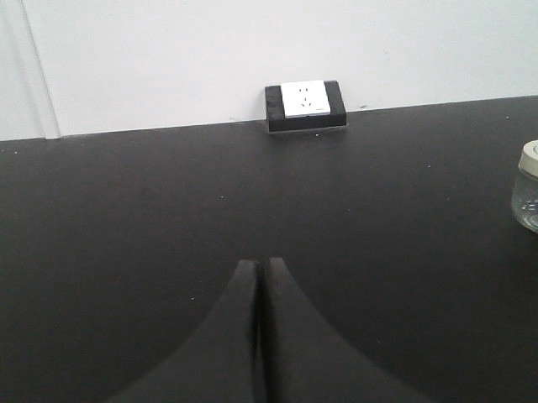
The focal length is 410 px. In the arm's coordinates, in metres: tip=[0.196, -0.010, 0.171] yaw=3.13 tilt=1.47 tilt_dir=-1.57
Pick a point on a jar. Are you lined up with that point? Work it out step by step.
Jar: pixel (524, 205)
Where the gripper would land if lowered straight down: below the picture
Gap right in the picture ≈ 0.260 m
Gap up in the picture ≈ 0.262 m
Picture right, in the arm's axes = (cos(yaw), sin(yaw)) = (cos(3.13), sin(3.13)) = (-1.000, 0.012)
Picture up, in the arm's axes = (-sin(yaw), cos(yaw)) = (-0.012, -1.000)
Move = gap right * picture right + gap up * picture up = 0.260 * (-1.000, 0.012) + 0.262 * (-0.012, -1.000) = (-0.263, -0.259) m
New position = tip + move = (0.196, -0.010) + (-0.263, -0.259) = (-0.067, -0.269) m
Distance to move = sqrt((-0.263)^2 + (-0.259)^2) = 0.369 m
Lined up (within 0.02 m)? 0.369 >= 0.02, so no
